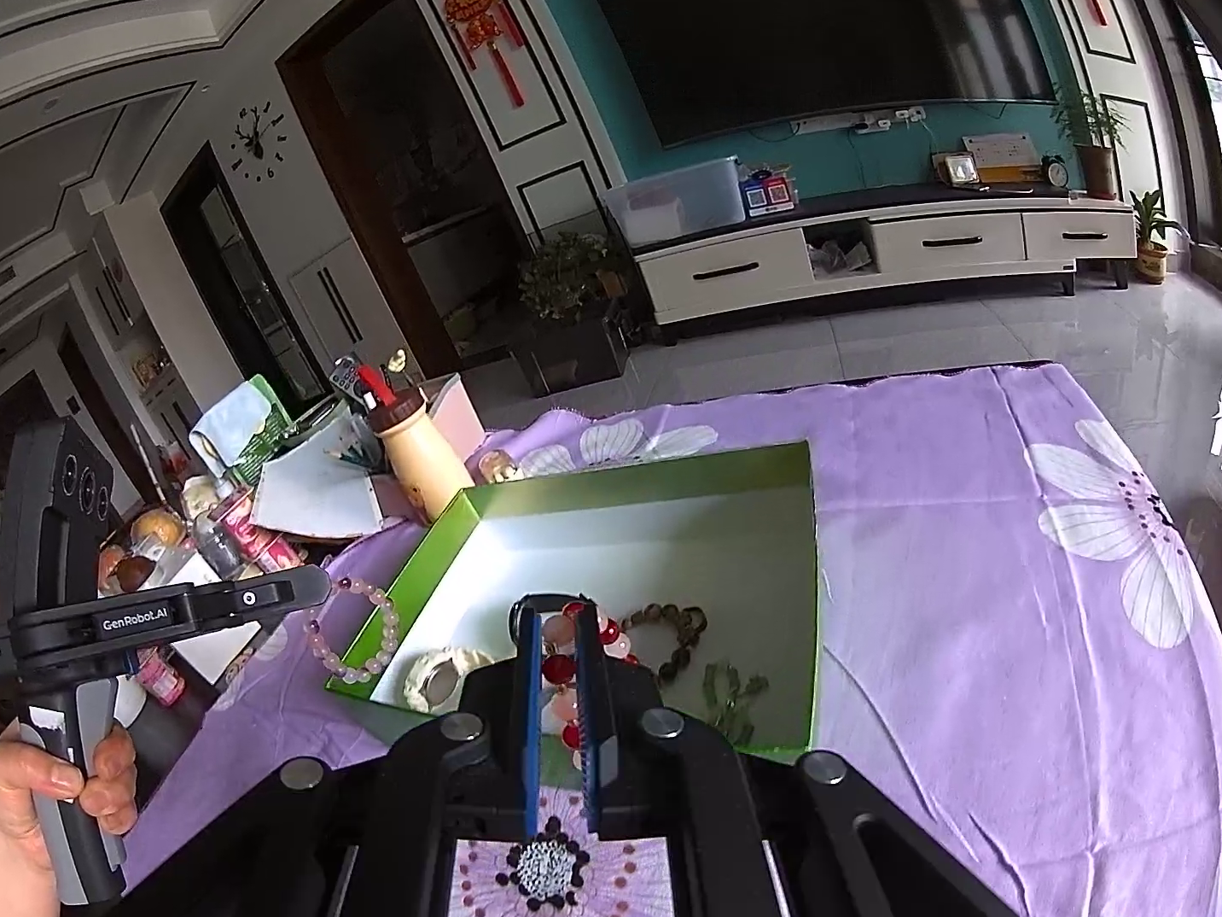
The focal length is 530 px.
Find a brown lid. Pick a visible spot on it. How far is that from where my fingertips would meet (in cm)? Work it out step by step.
Where the fingertips would meet: at (565, 634), depth ≈ 12.9 cm
Brown lid: at (410, 401), depth ≈ 48.9 cm
Forward = object depth - fingertip depth = 48.9 - 12.9 = 36.0 cm
Right of the fingertips ≈ -14.7 cm
Down from the fingertips ≈ -12.1 cm
Distance = √(forward² + right² + down²) = √(36.0² + (-14.7)² + (-12.1)²) = 40.7 cm
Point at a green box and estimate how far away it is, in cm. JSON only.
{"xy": [718, 532], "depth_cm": 36.6}
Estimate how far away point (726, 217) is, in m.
1.545
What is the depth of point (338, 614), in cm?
48.2
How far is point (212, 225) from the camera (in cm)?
294.4
